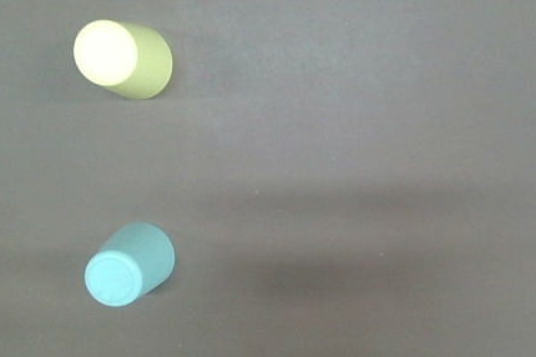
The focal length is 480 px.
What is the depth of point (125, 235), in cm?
49.9
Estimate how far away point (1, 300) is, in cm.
55.1
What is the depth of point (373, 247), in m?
0.538
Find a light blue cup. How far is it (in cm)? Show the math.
Pixel: (135, 260)
Edges: (97, 299), (163, 233)
Apparent span = √((163 − 97)² + (299 − 233)²) = 93 px
True span ≈ 9.7 cm
Depth = focal length × true span / apparent span = 480 × 9.7 / 93 = 50.1 cm
